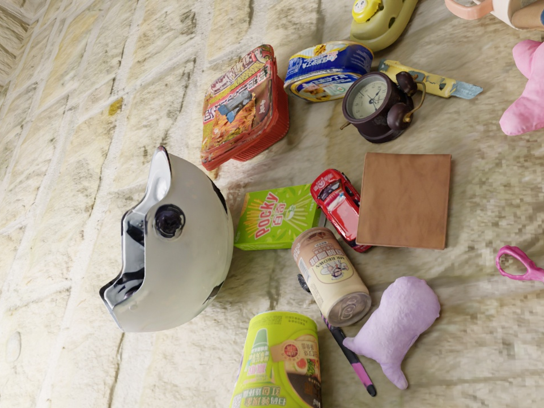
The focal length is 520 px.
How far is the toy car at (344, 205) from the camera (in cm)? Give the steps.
Endpoints: (319, 174), (371, 246)
True span ≈ 10.9 cm
Apparent span = √((371 - 319)² + (246 - 174)²) = 89 px
Depth = focal length × true span / apparent span = 520 × 10.9 / 89 = 63.7 cm
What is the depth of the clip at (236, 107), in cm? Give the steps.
Endpoints: (247, 89), (224, 115)
True span ≈ 5.2 cm
Apparent span = √((247 - 224)² + (115 - 89)²) = 35 px
Depth = focal length × true span / apparent span = 520 × 5.2 / 35 = 77.3 cm
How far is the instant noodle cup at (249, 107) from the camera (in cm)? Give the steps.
Endpoints: (249, 51), (249, 159)
True span ≈ 17.5 cm
Apparent span = 159 - 51 = 108 px
Depth = focal length × true span / apparent span = 520 × 17.5 / 108 = 84.3 cm
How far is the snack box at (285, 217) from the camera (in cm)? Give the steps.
Endpoints: (235, 236), (324, 223)
True span ≈ 12.8 cm
Apparent span = √((324 - 235)² + (236 - 223)²) = 90 px
Depth = focal length × true span / apparent span = 520 × 12.8 / 90 = 74.0 cm
